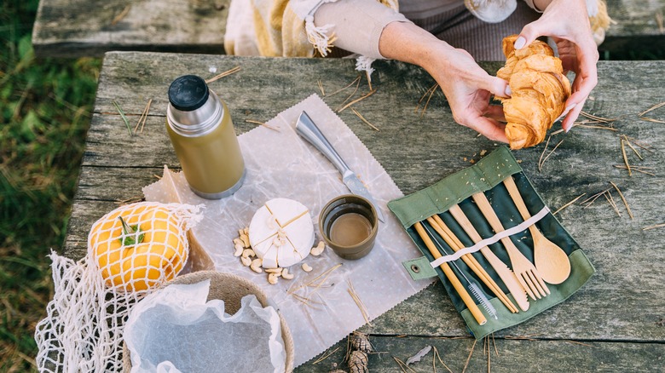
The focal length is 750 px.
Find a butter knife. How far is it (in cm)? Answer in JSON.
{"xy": [334, 158], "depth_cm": 110.4}
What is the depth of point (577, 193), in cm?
108.3
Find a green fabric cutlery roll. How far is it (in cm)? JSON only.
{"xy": [507, 216], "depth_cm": 106.8}
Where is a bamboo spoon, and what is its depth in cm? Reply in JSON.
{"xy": [541, 244], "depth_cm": 104.2}
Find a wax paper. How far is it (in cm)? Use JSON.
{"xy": [312, 189], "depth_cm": 109.9}
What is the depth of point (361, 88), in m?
1.16
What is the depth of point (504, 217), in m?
1.07
